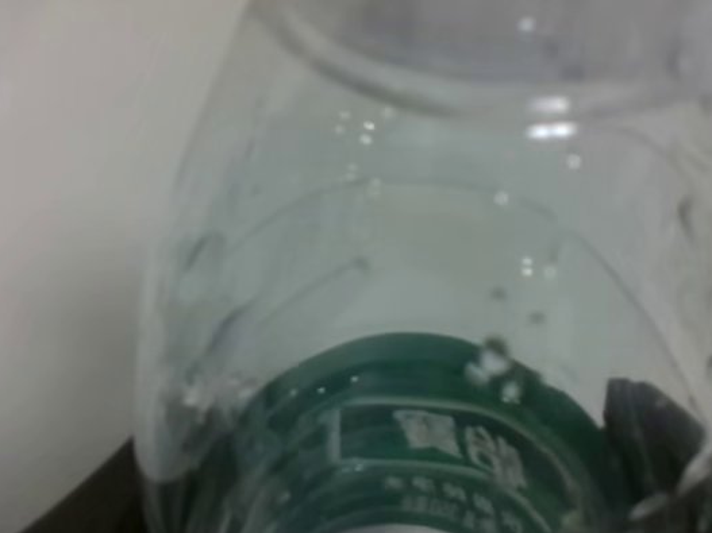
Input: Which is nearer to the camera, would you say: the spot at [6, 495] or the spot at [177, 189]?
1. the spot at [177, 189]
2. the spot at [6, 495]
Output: 2. the spot at [6, 495]
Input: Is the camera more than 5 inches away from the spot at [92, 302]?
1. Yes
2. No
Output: 1. Yes
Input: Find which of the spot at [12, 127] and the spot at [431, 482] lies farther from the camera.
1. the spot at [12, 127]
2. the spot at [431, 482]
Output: 1. the spot at [12, 127]
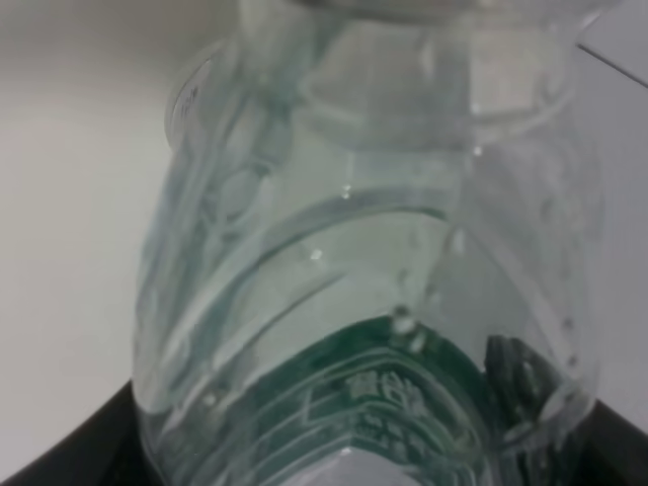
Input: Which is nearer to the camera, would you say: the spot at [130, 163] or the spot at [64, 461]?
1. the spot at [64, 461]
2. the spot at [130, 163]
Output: 1. the spot at [64, 461]
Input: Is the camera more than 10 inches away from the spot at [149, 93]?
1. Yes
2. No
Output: 2. No
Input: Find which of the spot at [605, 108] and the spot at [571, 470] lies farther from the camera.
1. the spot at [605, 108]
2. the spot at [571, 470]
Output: 1. the spot at [605, 108]
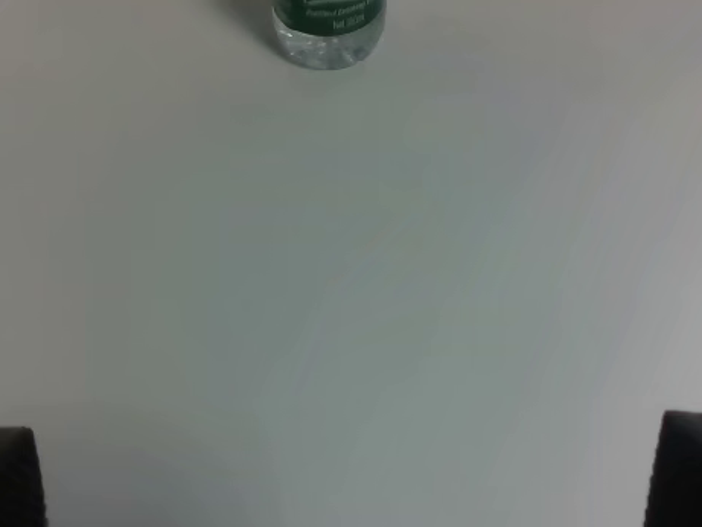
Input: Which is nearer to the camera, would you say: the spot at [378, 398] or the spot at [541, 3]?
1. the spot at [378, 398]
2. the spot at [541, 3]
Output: 1. the spot at [378, 398]
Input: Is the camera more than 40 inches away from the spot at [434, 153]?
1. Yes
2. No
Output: 2. No
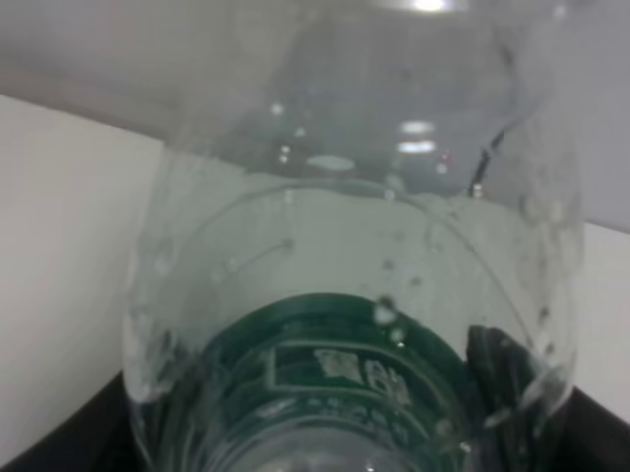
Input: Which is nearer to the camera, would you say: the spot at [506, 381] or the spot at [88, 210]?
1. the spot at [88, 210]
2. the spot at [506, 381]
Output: 2. the spot at [506, 381]
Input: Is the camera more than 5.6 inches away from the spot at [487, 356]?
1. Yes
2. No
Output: 2. No
